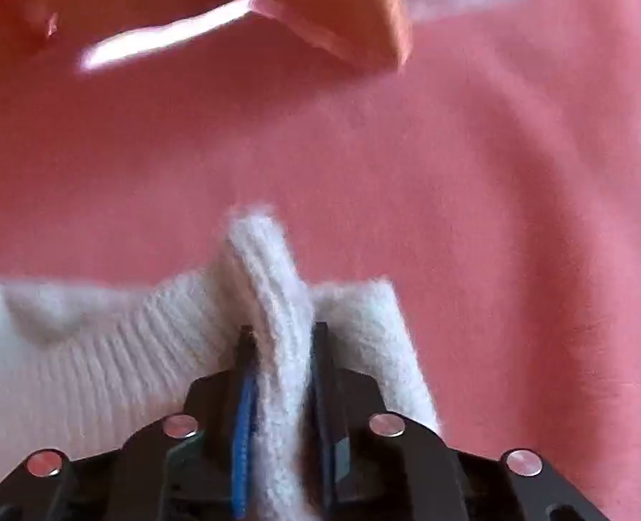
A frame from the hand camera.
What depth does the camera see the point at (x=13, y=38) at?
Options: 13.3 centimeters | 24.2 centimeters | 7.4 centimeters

24.2 centimeters

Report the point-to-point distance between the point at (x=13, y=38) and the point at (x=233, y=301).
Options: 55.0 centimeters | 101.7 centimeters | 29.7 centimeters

29.7 centimeters

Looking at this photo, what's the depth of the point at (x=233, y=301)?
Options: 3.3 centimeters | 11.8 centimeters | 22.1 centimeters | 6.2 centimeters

11.8 centimeters

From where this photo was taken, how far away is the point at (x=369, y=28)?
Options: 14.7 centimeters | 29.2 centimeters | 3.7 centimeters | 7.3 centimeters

14.7 centimeters

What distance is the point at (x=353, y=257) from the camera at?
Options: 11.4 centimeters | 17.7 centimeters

11.4 centimeters

